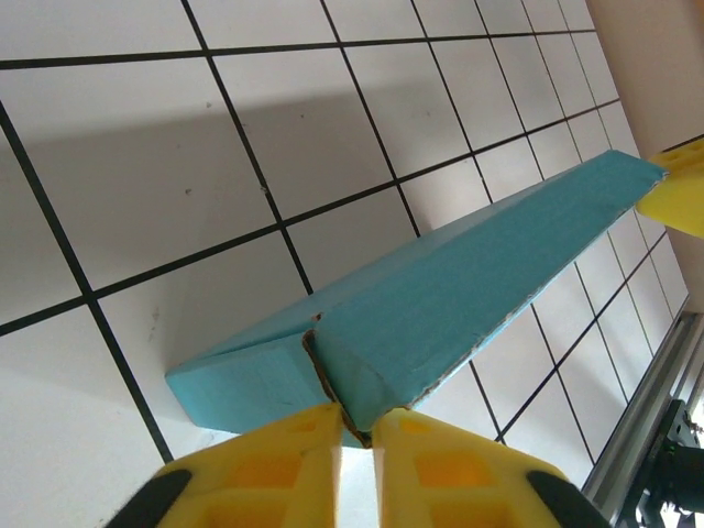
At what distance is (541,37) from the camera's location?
0.486 m

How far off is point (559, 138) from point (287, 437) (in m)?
0.489

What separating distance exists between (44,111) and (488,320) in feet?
0.643

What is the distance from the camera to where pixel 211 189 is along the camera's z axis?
8.66 inches

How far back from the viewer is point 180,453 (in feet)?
0.621

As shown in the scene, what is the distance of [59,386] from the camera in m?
0.168

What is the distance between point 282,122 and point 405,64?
0.439 feet

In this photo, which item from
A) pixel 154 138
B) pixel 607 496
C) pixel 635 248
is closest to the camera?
pixel 154 138

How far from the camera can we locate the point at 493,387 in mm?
323

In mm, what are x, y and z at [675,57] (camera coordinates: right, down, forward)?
(435, -279, 576)

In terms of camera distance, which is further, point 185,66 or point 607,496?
point 607,496

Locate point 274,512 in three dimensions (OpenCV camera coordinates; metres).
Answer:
(-0.010, 0.032, 0.056)

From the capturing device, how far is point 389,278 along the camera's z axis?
10.9 cm

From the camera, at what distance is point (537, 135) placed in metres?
0.437

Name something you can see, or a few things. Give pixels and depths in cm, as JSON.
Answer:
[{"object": "box", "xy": [440, 308], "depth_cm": 10.3}]

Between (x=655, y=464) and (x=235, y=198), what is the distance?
49.1 centimetres

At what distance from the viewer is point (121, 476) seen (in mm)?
175

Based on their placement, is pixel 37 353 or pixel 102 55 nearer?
pixel 37 353
